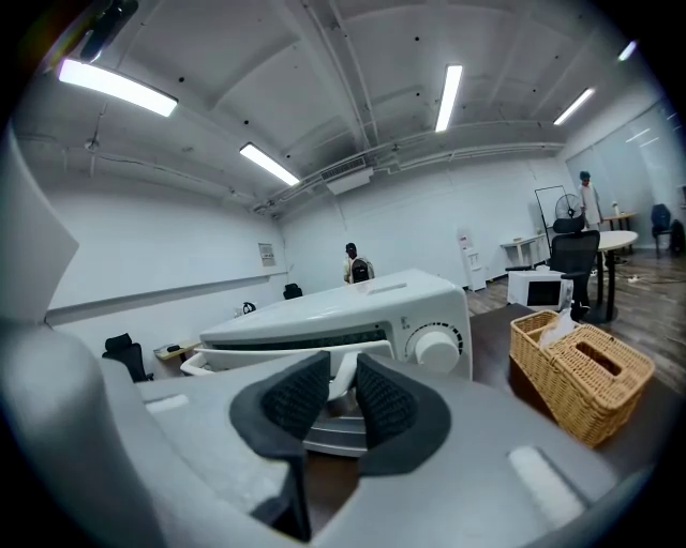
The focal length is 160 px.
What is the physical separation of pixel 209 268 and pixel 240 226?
1206 millimetres

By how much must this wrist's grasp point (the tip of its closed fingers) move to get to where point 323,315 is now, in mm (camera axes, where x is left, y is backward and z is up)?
(15, -54, 11)

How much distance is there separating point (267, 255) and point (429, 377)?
13.234 ft

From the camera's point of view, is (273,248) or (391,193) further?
(273,248)

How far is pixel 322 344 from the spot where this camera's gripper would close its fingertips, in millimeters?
70

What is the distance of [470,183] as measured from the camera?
9.350 feet

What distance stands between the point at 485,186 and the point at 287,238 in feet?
16.711

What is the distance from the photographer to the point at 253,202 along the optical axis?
10.538ft

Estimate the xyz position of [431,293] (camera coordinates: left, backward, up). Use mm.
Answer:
(-74, -128, -17)

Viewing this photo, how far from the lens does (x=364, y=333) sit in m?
0.154

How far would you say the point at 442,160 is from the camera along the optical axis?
2704mm

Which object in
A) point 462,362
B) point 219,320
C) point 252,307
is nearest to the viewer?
point 462,362

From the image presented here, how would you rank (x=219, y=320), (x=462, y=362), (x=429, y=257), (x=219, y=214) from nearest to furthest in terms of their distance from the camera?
(x=462, y=362)
(x=219, y=320)
(x=219, y=214)
(x=429, y=257)

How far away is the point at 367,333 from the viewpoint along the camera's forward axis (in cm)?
15.3

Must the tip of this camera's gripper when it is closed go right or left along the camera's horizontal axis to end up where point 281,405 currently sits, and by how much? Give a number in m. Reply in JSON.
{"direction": "left", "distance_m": 0.024}

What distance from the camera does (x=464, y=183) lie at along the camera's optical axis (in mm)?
2889

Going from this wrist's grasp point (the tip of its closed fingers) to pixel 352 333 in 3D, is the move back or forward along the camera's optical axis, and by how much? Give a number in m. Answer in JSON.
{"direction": "forward", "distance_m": 0.049}

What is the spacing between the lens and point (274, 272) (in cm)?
372.0

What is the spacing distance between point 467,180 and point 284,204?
453.2 centimetres

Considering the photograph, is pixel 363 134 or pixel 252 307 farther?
pixel 363 134

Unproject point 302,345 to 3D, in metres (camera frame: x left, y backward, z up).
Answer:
(0.049, -0.176, -0.083)

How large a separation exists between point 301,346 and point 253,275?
3.439m

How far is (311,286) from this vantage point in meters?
4.139

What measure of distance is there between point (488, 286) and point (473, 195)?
2055mm

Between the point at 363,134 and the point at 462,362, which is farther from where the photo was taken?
the point at 363,134

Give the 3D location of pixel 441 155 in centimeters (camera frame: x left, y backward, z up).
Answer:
(-193.8, -254.6, 240.2)

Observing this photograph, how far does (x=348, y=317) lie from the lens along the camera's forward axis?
0.492 feet
